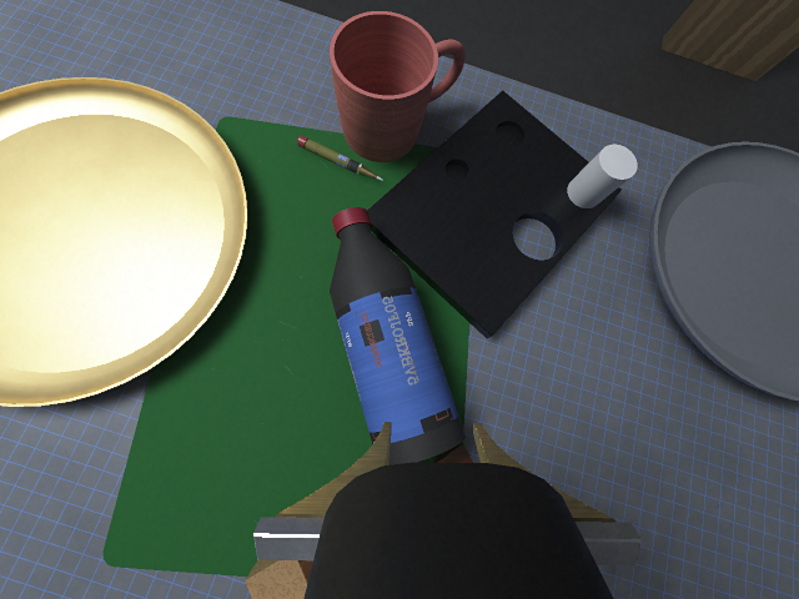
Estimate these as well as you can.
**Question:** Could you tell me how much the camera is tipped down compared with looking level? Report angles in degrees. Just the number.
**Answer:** 75

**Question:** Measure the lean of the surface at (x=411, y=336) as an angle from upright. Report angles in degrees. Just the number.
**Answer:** 65

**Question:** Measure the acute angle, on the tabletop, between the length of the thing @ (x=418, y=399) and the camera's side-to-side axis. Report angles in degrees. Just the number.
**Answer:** 72

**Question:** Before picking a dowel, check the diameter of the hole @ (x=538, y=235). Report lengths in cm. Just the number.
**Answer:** 5

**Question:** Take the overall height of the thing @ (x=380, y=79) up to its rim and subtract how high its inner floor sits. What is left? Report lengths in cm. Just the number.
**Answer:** 8

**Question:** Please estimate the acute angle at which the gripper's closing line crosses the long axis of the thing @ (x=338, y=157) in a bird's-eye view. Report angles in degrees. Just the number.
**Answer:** 25

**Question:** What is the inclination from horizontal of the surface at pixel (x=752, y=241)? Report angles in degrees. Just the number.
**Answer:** 0

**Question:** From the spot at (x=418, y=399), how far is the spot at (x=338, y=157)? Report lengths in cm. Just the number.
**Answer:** 23

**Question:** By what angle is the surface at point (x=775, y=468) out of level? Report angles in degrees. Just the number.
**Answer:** 0

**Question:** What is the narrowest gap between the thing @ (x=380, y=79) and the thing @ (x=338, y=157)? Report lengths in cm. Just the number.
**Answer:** 1

